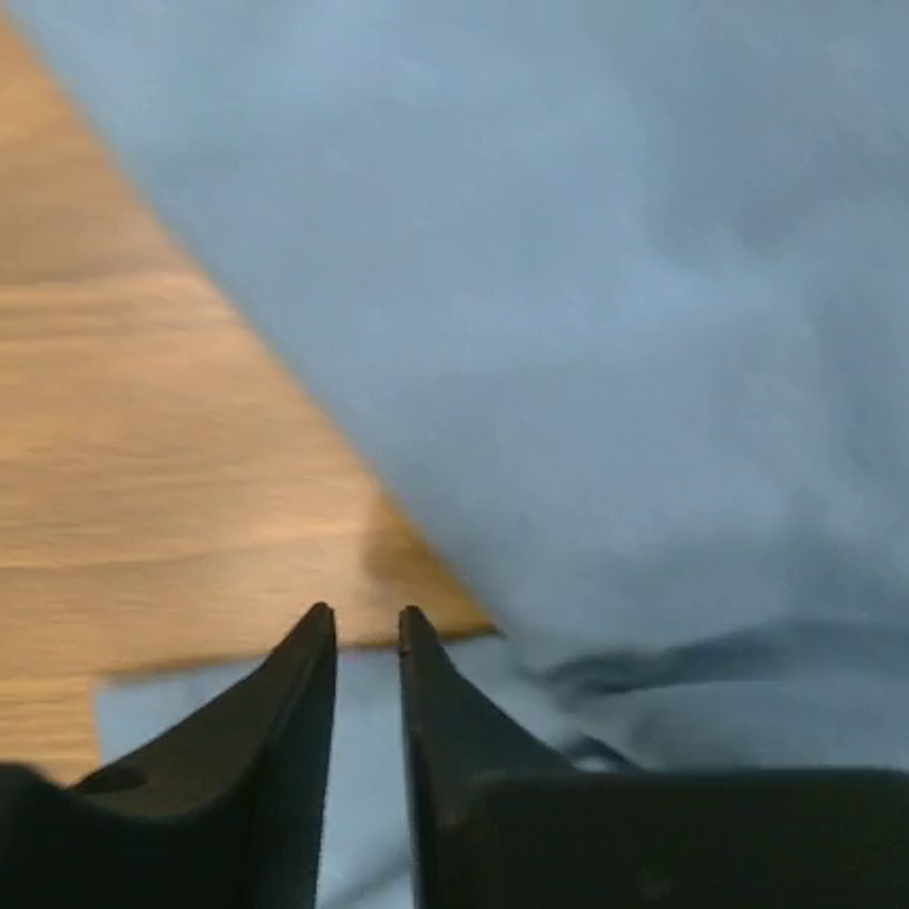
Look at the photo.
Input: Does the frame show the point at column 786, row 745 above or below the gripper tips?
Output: In the frame, the point at column 786, row 745 is below the gripper tips.
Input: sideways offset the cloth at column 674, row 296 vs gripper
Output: Estimate: 52 millimetres right.
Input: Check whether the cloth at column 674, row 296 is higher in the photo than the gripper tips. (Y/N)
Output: Y.
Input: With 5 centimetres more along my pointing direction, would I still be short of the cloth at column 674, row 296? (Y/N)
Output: N
